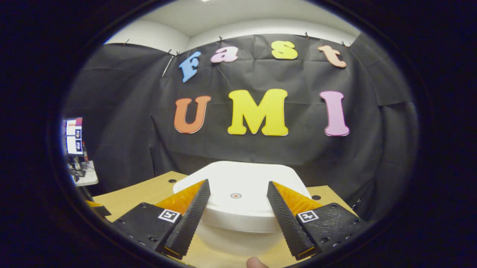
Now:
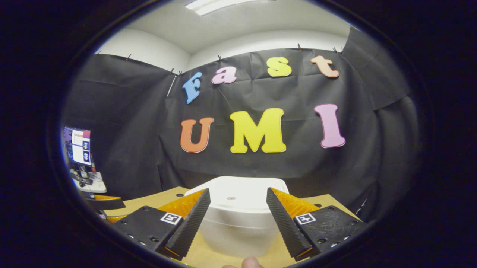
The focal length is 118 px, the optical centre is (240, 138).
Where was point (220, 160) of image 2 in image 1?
[216, 141]
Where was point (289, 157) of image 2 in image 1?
[290, 142]
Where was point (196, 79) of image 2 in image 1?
[194, 58]
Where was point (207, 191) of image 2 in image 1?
[206, 183]
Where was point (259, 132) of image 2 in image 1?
[260, 113]
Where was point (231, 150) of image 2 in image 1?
[229, 131]
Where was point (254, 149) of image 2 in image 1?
[253, 131]
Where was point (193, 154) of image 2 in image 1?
[187, 135]
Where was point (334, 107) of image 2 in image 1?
[340, 95]
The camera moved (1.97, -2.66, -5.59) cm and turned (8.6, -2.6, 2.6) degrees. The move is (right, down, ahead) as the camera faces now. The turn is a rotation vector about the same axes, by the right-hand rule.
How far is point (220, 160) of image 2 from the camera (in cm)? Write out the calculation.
In image 1: (216, 141)
Lens distortion: small
Corrected for the turn = (216, 141) rotated by (-8.6, 2.6, -2.6) degrees = (222, 160)
Parallax in x = 222 - 220 = 2 px, too small to triangulate
Depth by eye ≈ 77.1 cm
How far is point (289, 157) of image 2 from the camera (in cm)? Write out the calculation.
In image 1: (290, 142)
Lens distortion: too large to triangulate
Depth by eye ≈ 62.6 cm
